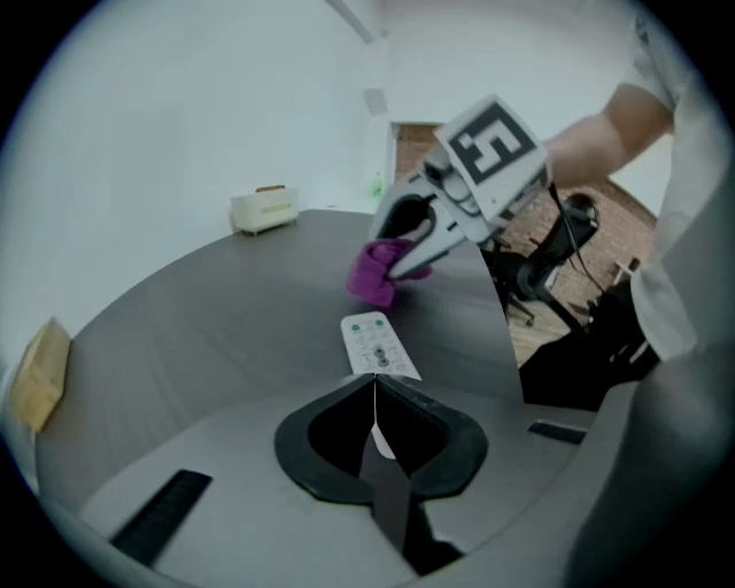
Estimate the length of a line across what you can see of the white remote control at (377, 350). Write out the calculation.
True size ≈ 5.3 cm
Edges: (350, 366), (399, 339)
Size in pixels = sqrt((399 - 350)^2 + (366 - 339)^2) = 56 px
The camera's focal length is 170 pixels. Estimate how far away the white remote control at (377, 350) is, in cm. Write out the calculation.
Depth = focal length * true size / size in pixels = 170 * 5.3 / 56 = 16.1 cm
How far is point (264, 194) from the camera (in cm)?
44.5
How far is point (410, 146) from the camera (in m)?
1.299
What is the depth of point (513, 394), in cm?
12.3
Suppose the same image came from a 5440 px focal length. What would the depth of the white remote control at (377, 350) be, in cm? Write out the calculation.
Depth = focal length * true size / size in pixels = 5440 * 5.3 / 56 = 514.9 cm
